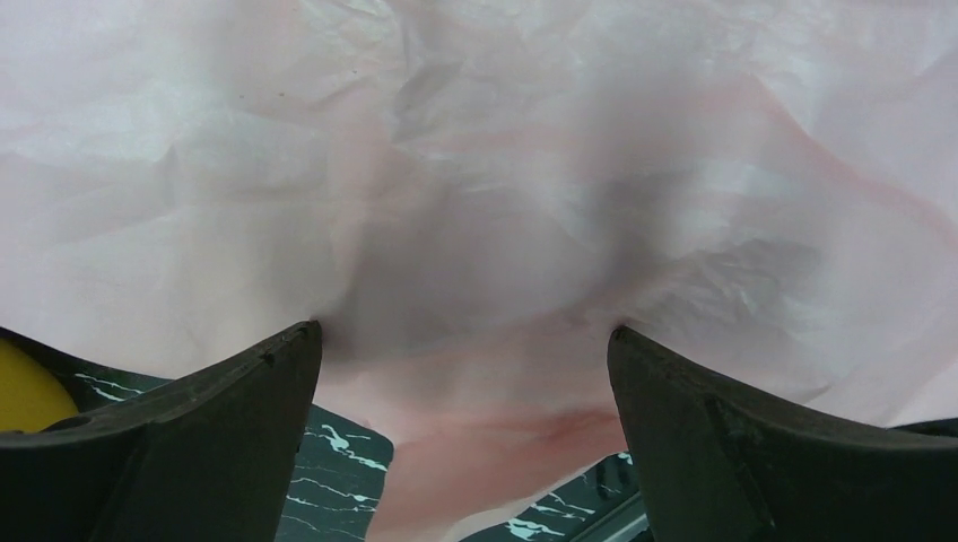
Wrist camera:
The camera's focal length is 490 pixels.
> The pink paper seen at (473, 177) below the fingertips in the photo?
no
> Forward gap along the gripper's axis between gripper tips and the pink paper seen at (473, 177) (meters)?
0.024
